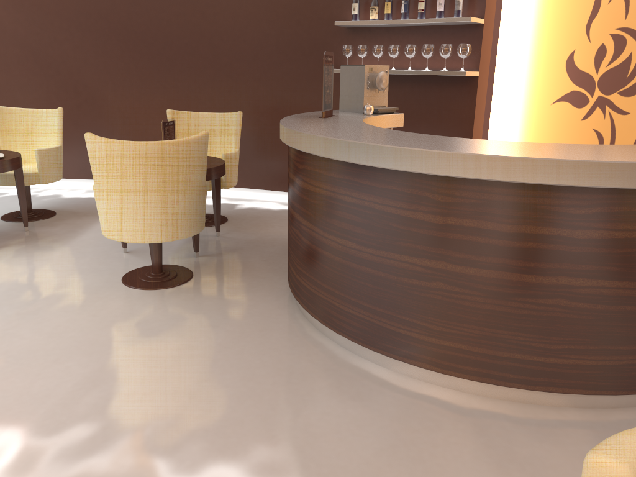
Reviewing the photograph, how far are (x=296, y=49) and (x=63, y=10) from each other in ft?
8.68

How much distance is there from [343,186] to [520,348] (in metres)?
1.07

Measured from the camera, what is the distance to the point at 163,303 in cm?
341

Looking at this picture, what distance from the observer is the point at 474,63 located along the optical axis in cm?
475

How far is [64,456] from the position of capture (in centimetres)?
206

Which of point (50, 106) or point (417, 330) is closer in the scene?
point (417, 330)

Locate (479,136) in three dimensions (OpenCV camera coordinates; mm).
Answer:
(1473, -925, 5016)

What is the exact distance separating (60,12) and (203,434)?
18.1 feet

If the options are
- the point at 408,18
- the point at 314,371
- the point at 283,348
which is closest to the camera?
the point at 314,371

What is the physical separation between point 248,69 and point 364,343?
13.1 feet

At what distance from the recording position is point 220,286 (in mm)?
3697

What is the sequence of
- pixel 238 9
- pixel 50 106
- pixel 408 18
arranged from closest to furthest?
pixel 408 18, pixel 238 9, pixel 50 106

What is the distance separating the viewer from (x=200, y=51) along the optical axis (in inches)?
233

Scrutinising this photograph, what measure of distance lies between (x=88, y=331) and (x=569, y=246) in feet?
8.05

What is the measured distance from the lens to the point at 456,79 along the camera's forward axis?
488 centimetres

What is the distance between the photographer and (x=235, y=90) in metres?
5.94

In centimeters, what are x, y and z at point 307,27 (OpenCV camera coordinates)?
(-10, -211, 551)

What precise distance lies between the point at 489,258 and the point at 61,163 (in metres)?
4.37

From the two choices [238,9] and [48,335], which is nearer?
[48,335]

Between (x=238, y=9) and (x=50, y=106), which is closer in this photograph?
(x=238, y=9)

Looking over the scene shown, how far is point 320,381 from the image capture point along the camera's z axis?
2.59 m

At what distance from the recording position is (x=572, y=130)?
4985 millimetres

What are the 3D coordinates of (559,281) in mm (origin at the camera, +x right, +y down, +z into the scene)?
(980, 172, 2231)
